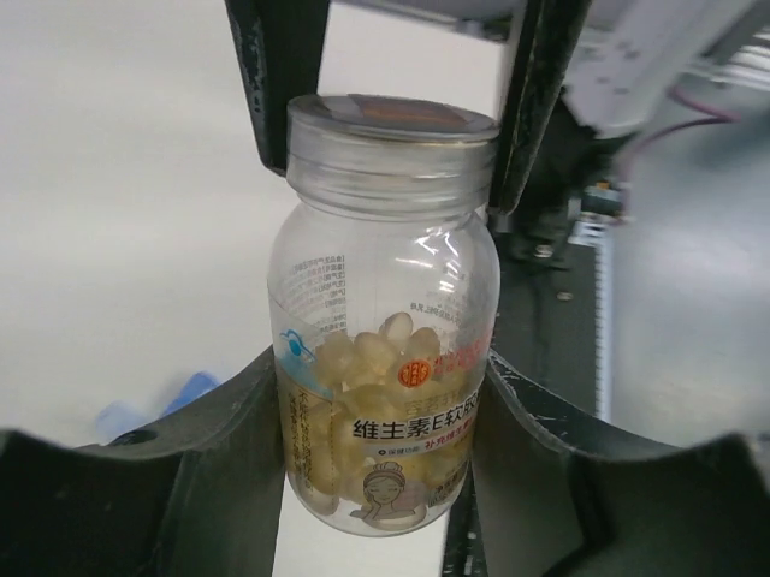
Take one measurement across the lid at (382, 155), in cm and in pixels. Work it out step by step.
Actual size: about 3.9 cm
Edges: (288, 150), (493, 163)
Size in the image = sqrt((493 - 288)^2 + (163 - 150)^2) = 205 px
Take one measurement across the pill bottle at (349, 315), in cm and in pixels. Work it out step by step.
Actual size: about 5.0 cm
Edges: (271, 315), (495, 315)
Size in the image = 495 - 271 = 224 px
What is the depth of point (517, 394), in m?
0.10
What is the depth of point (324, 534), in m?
0.41
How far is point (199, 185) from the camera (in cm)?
50.3
